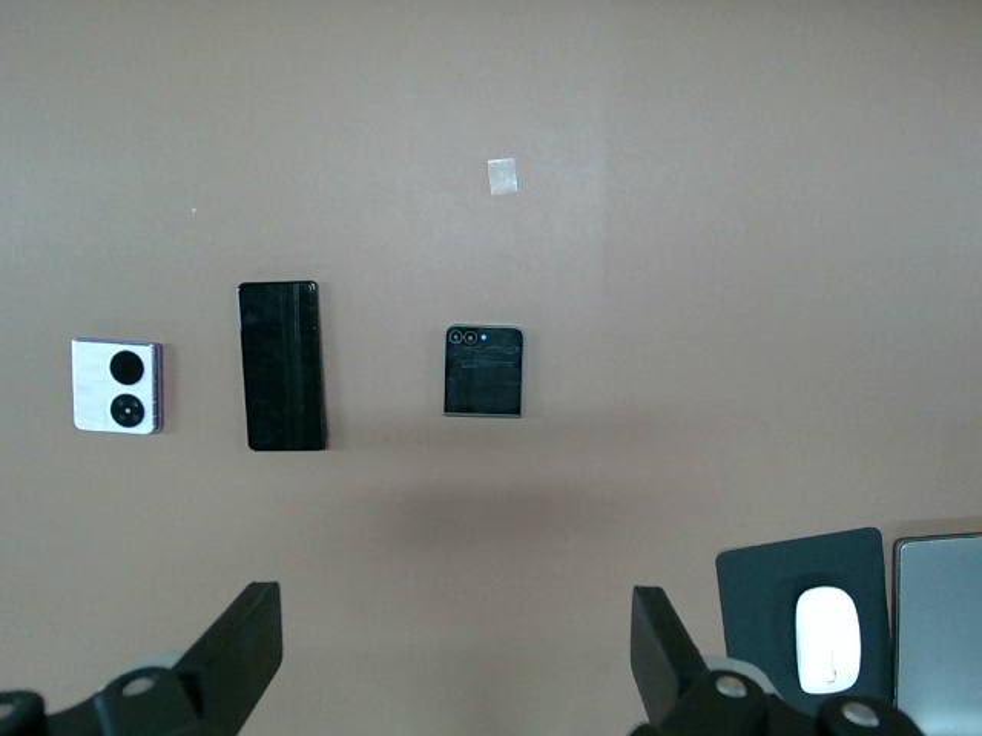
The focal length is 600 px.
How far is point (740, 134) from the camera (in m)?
0.52
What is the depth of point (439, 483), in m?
0.57
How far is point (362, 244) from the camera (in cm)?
53.9
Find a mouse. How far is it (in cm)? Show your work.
Pixel: (827, 638)
Edges: (797, 640), (860, 640)
Span in pixels = 860 - 797 = 63 px
Real span: about 6.0 cm
Distance = focal length * real span / span in pixels = 600 * 6.0 / 63 = 57.1 cm
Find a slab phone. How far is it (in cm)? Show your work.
Pixel: (284, 367)
Edges: (277, 282), (287, 449)
Span in pixels = sqrt((287 - 277)^2 + (449 - 282)^2) = 167 px
Real span: about 15.5 cm
Distance = focal length * real span / span in pixels = 600 * 15.5 / 167 = 55.7 cm
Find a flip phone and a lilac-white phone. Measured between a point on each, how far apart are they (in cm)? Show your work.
Flip phone: at (484, 370), depth: about 55.1 cm
Lilac-white phone: at (115, 388), depth: about 54.4 cm
Gap in the image plane: about 34.0 cm
Depth gap = 55.1 - 54.4 = 0.7 cm
Straight-line distance = sqrt(gap in the image plane^2 + depth gap^2) = sqrt(34.0^2 + 0.7^2) = 34.0 cm
